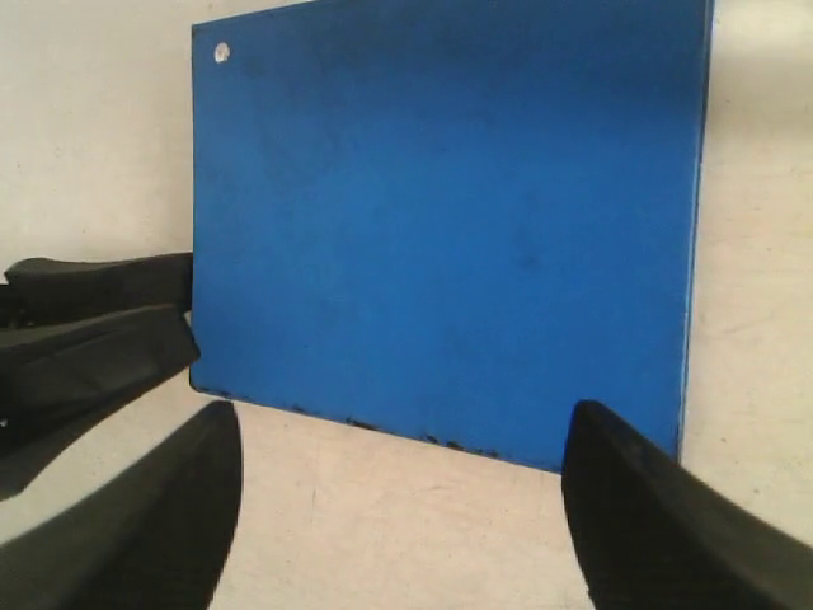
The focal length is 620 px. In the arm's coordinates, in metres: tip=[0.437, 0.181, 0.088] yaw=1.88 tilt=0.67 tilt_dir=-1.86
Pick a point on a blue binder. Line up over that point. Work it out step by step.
Blue binder: at (447, 187)
Going straight down, the gripper lands at: (544, 388)
Offset right in the image ≈ -0.032 m
Offset up in the image ≈ 0.062 m
Image right, in the arm's axes = (cos(yaw), sin(yaw)) = (cos(1.88), sin(1.88)) = (-0.304, 0.953)
Image up, in the arm's axes = (-sin(yaw), cos(yaw)) = (-0.953, -0.304)
Move = offset right × image right + offset up × image up = -0.032 × (-0.304, 0.953) + 0.062 × (-0.953, -0.304) = (-0.049, -0.049) m
New position = tip + move = (0.437, 0.181) + (-0.049, -0.049) = (0.388, 0.132) m
Length of the move = √((-0.049)² + (-0.049)²) = 0.069 m
Lined up before moving (within 0.02 m)? 0.069 ≥ 0.02, so no
